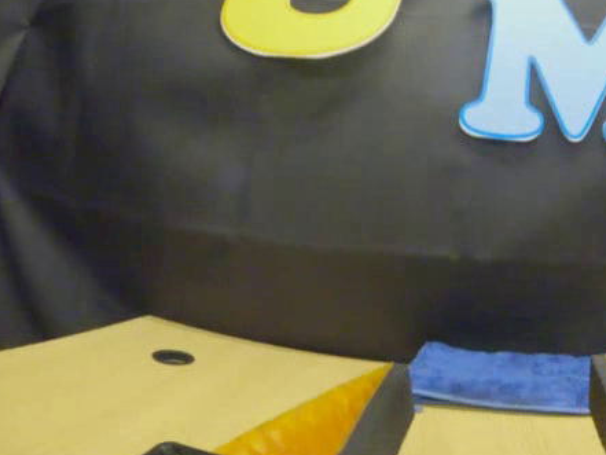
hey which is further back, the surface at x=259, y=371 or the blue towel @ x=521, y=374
surface at x=259, y=371
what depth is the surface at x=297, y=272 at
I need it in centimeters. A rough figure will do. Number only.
70
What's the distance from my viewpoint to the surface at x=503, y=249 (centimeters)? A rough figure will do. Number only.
60
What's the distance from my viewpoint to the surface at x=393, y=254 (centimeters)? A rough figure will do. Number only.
65
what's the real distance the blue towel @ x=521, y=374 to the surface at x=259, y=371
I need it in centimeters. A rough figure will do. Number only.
37
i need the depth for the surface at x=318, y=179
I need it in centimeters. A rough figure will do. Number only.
68
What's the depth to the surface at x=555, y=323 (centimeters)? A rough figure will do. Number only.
59
